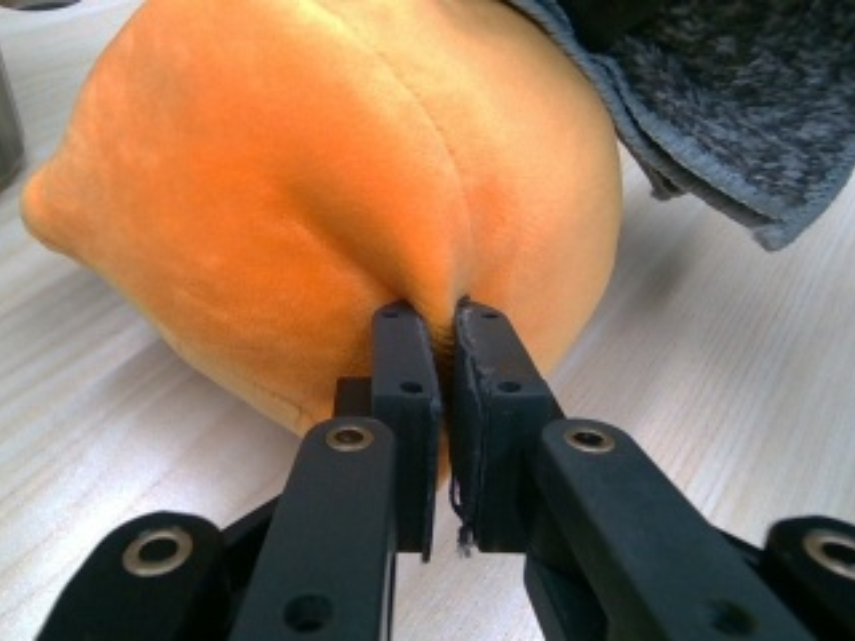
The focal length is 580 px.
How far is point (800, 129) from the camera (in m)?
0.137
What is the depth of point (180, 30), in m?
0.097
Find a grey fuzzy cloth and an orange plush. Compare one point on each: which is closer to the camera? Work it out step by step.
Grey fuzzy cloth: pixel (752, 86), depth ≈ 13.9 cm
Orange plush: pixel (335, 156), depth ≈ 9.2 cm
Depths: 9.2 < 13.9
Closer: orange plush
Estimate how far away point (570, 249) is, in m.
0.125
